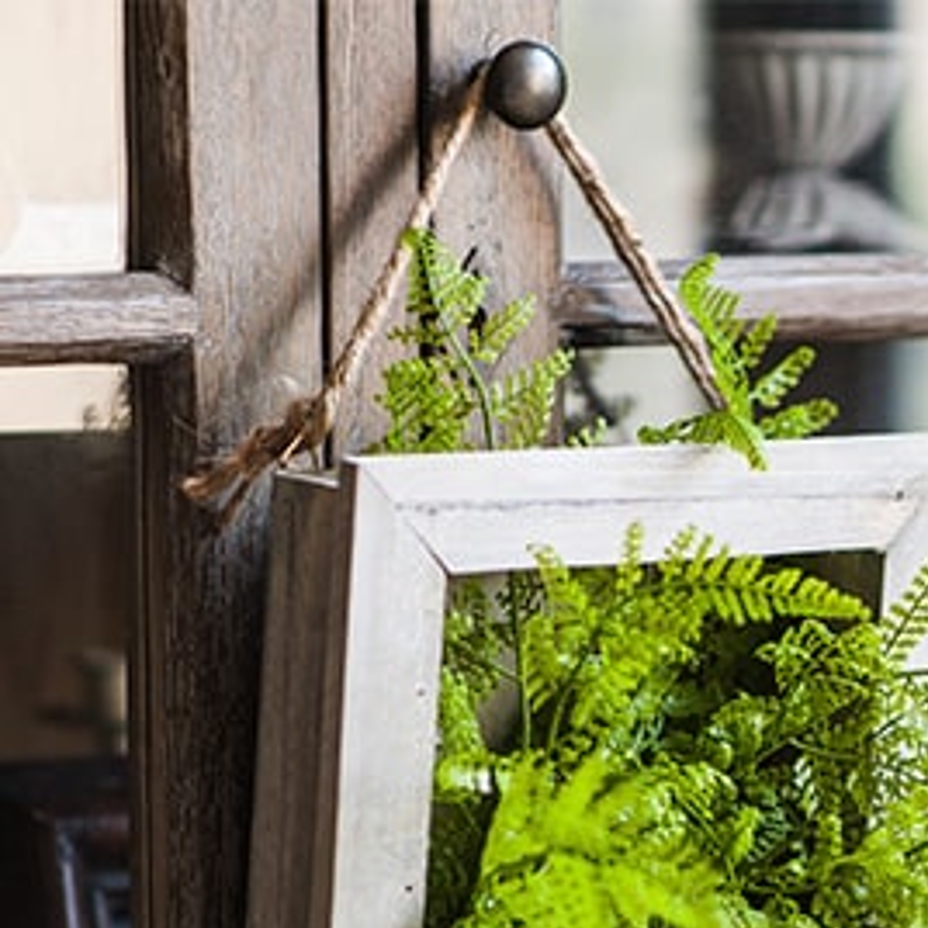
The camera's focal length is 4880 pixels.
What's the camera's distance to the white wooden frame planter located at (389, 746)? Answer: 131 cm
